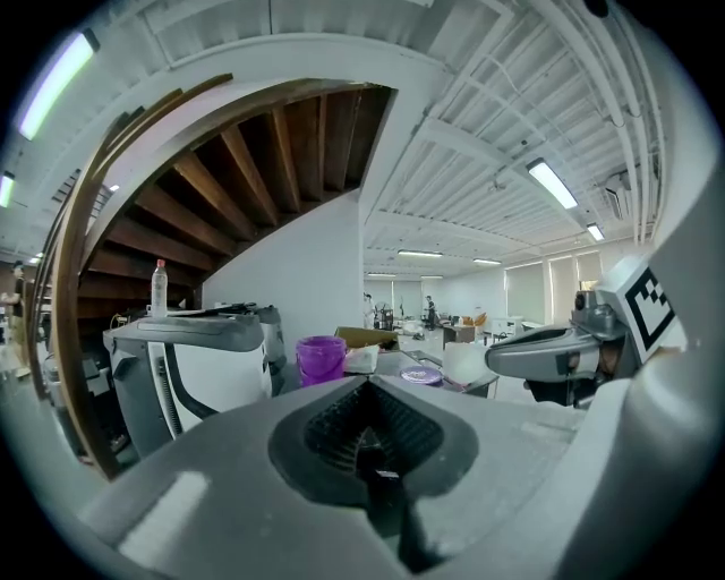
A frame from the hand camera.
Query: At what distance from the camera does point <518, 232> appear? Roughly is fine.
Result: Close to 289cm.
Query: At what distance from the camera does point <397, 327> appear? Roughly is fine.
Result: Close to 501cm.
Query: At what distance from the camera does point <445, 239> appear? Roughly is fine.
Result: Close to 345cm.
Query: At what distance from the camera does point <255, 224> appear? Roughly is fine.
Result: Close to 147cm.
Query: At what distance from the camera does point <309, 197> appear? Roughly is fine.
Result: Close to 160cm.
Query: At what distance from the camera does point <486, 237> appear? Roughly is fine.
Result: Close to 314cm.
